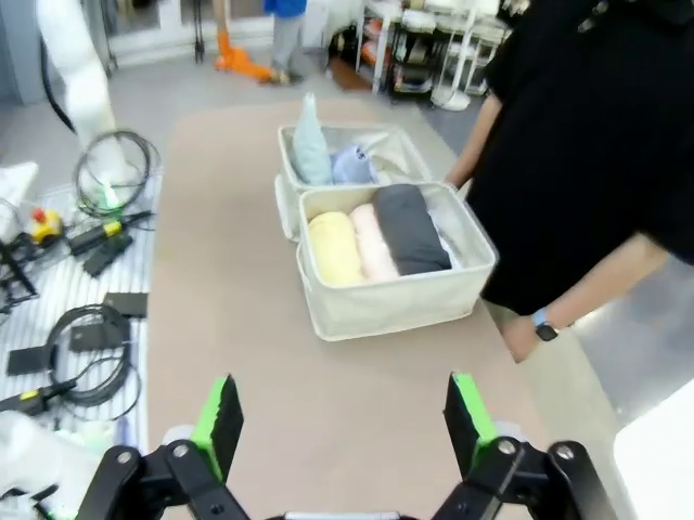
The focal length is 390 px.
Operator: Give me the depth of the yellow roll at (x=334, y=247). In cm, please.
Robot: Around 62.6 cm.
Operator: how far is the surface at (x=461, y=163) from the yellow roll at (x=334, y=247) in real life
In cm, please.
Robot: Around 43.5 cm.
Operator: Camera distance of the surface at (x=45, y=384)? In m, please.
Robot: Around 0.621 m.
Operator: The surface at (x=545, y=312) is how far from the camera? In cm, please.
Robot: Around 64.6 cm.
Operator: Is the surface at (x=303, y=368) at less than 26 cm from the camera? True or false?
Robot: False.
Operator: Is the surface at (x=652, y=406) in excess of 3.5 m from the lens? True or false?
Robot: False.
